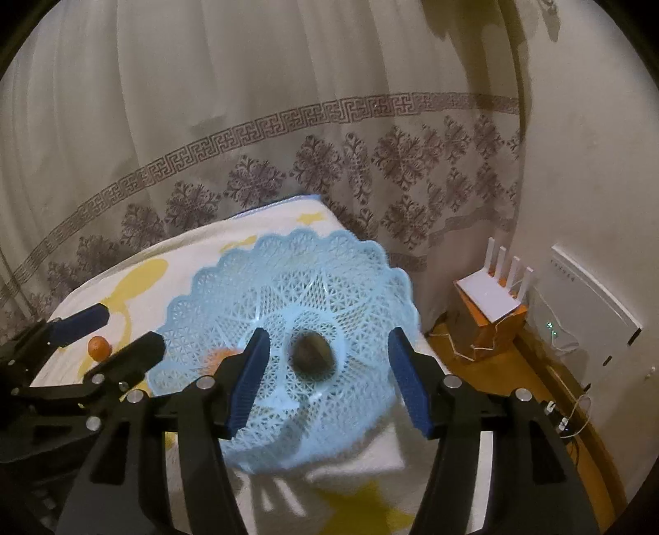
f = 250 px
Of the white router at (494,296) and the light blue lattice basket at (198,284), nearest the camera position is the light blue lattice basket.
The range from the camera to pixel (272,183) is 55.1 centimetres.
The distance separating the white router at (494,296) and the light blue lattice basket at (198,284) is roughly 88.6 centimetres.
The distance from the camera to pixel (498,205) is 70.0 centimetres.
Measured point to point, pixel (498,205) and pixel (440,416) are 88.4 centimetres apart.
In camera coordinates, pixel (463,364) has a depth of 83.2 centimetres.
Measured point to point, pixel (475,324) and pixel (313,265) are 72.2 centimetres apart.
